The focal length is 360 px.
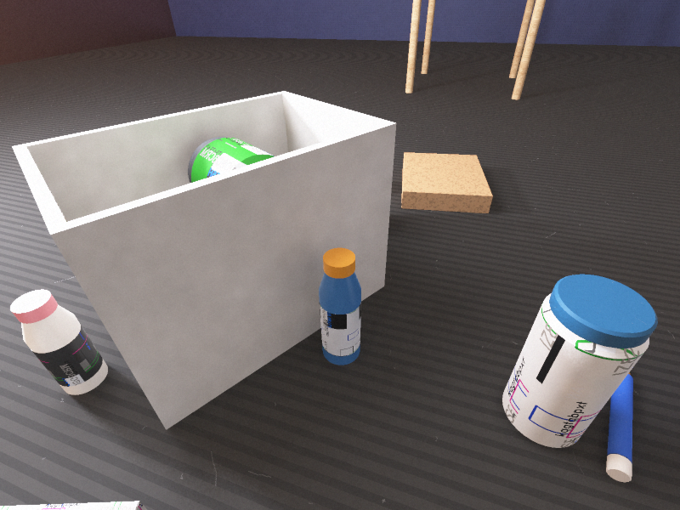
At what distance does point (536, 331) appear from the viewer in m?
0.285

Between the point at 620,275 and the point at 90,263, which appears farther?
the point at 620,275

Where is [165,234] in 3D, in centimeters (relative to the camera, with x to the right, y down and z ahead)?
(-12.3, -1.5, 25.5)

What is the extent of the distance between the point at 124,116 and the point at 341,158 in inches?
45.85

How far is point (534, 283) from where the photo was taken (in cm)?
49.7

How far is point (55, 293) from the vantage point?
497 mm

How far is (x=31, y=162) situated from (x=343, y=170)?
0.263 metres

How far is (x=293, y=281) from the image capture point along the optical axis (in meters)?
0.369

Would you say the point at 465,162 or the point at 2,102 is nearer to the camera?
the point at 465,162

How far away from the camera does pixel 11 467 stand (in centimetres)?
31.6

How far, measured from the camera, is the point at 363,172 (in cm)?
36.6

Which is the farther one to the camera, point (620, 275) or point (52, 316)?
point (620, 275)

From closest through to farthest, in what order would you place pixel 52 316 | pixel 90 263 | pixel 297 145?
pixel 90 263
pixel 52 316
pixel 297 145

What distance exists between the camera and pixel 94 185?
380 millimetres

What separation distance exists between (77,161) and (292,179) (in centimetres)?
22.9

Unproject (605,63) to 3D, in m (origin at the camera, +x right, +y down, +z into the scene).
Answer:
(1.323, -0.954, 1.801)

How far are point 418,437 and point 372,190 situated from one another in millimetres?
246

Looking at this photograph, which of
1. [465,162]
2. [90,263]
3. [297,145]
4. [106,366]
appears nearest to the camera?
[90,263]

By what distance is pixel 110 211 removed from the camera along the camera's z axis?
23.0 centimetres

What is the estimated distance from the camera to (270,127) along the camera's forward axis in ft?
1.601

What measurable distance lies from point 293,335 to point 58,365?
0.225 m

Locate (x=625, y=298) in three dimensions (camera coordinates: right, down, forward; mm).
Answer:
(204, 31, 259)

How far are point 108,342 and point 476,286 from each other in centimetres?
46.8
